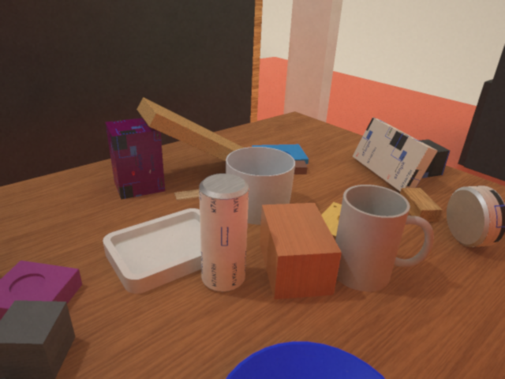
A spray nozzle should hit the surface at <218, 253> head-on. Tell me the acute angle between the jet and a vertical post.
90 deg
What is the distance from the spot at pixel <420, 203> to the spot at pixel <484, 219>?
111 millimeters
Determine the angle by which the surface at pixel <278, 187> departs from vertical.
1 deg
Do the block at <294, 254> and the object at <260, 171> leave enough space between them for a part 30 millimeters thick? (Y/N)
Y
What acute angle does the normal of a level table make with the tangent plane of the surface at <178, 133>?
0 deg
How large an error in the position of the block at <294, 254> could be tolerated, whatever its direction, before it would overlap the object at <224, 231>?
29 millimeters
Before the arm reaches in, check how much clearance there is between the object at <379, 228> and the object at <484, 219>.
106 millimeters
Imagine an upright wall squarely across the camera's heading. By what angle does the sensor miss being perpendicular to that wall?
61 deg
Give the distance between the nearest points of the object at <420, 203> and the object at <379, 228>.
130 millimeters
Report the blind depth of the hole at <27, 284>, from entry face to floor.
4 millimeters
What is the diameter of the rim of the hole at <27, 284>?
35 millimeters
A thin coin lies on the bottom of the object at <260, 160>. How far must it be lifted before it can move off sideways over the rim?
80 millimeters
